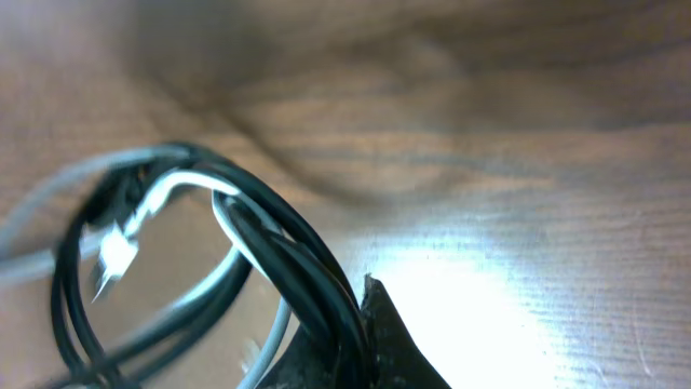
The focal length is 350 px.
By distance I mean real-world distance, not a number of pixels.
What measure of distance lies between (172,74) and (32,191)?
20.1 cm

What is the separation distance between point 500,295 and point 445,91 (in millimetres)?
98

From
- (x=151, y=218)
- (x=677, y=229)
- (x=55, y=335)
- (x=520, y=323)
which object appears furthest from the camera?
(x=55, y=335)

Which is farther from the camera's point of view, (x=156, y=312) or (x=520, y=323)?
(x=156, y=312)

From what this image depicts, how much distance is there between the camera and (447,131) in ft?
0.529

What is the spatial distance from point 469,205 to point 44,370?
437 millimetres

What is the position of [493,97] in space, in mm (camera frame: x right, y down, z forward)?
(66, -41, 151)

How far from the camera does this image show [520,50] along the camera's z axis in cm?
14.5

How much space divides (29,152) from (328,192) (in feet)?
0.944

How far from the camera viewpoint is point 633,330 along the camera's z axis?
0.470 feet

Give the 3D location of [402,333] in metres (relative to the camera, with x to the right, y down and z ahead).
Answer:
(0.012, 0.029, 0.071)

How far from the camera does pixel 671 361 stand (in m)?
0.140

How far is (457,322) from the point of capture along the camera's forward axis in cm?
17.2

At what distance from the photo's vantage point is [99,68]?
25.0cm

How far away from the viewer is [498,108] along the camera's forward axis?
151 millimetres

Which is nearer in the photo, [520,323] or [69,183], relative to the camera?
[520,323]

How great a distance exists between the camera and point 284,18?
0.186m
